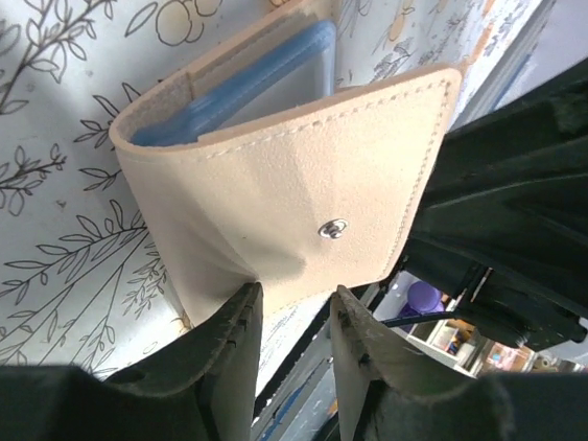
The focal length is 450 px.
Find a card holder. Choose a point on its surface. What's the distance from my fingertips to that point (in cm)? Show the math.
Where the fingertips would meet: at (292, 291), depth ≈ 14.9 cm
Card holder: at (279, 201), depth ≈ 10.8 cm
Forward = object depth − fingertip depth = 10.8 − 14.9 = -4.1 cm
Right of the fingertips ≈ -0.2 cm
Down from the fingertips ≈ -2.7 cm
Distance = √(forward² + right² + down²) = √((-4.1)² + (-0.2)² + (-2.7)²) = 4.9 cm
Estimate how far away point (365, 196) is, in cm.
11.8
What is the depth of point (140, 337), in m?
0.140
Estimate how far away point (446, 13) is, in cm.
22.2
